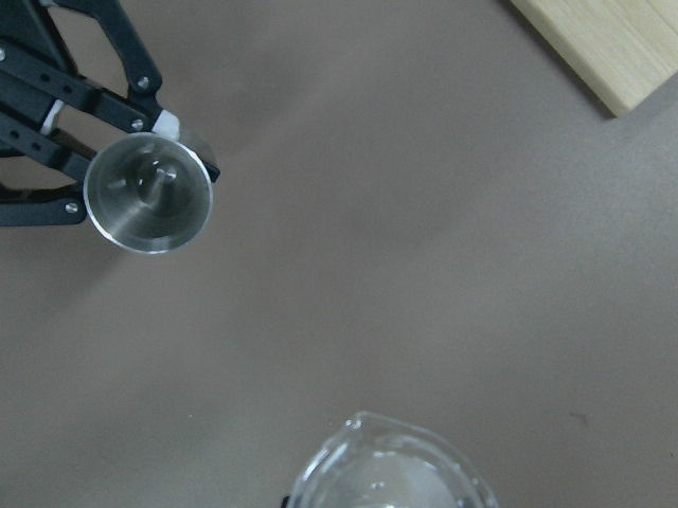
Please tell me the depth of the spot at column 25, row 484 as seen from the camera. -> 37.4 cm.
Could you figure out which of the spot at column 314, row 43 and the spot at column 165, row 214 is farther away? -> The spot at column 314, row 43.
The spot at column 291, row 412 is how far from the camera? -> 37.5 cm.
